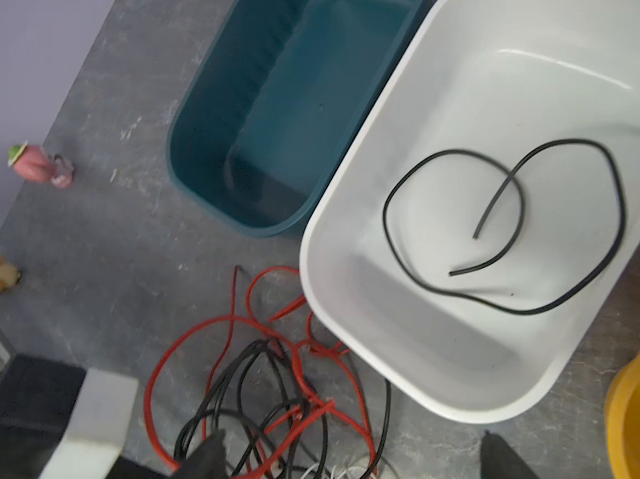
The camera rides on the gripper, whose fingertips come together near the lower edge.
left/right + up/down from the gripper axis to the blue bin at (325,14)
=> left: 0.8 inches, then up: 4.3 inches
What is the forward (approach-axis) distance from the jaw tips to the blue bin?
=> 13.8 inches
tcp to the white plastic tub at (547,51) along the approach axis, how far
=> 9.1 inches
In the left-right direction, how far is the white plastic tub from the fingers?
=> right: 5.6 inches
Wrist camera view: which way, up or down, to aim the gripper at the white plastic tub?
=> up
